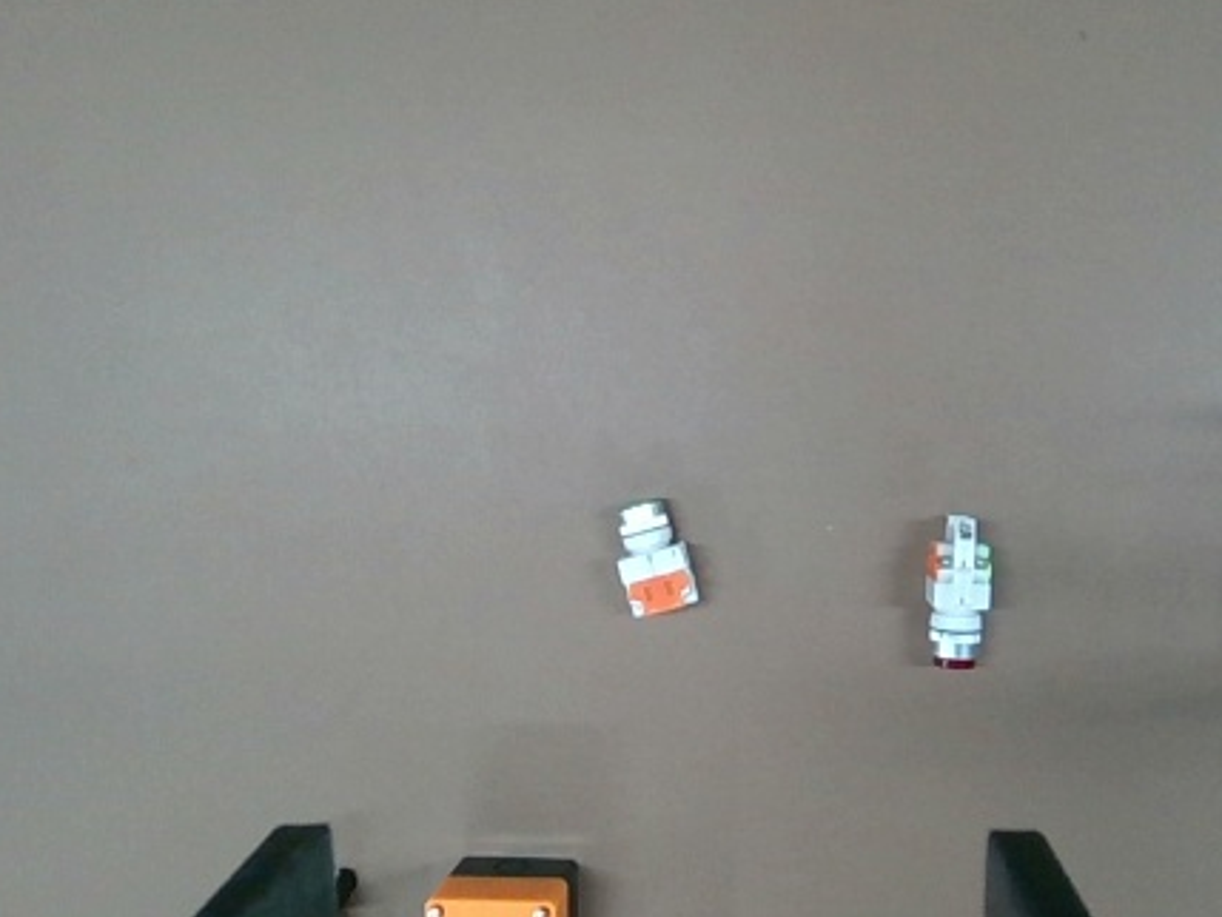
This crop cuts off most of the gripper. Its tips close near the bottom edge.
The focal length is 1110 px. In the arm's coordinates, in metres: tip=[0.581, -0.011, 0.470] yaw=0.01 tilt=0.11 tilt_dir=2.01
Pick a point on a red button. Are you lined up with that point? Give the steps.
Red button: at (958, 593)
Spot straight below the gripper: (753, 594)
Gap right in the picture ≈ 0.111 m
Gap up in the picture ≈ 0.002 m
Picture right, in the arm's axes = (cos(yaw), sin(yaw)) = (cos(0.01), sin(0.01)) = (1.000, 0.010)
Picture up, in the arm's axes = (-sin(yaw), cos(yaw)) = (-0.010, 1.000)
Move = gap right × picture right + gap up × picture up = 0.111 × (1.000, 0.010) + 0.002 × (-0.010, 1.000) = (0.111, 0.003) m
Goal = tip + move = (0.581, -0.011) + (0.111, 0.003) = (0.692, -0.008) m
Length of the move = √(0.111² + 0.003²) = 0.111 m
Lined up (within 0.02 m)? 0.111 ≥ 0.02, so no
